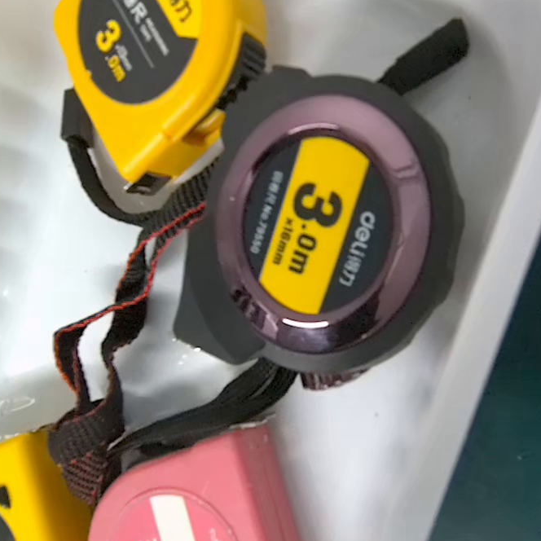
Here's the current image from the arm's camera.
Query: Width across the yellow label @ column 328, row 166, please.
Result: 0.6 in.
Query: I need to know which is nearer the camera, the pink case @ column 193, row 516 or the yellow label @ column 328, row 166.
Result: The yellow label.
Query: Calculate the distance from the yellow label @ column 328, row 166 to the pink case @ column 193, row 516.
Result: 3.6 in.
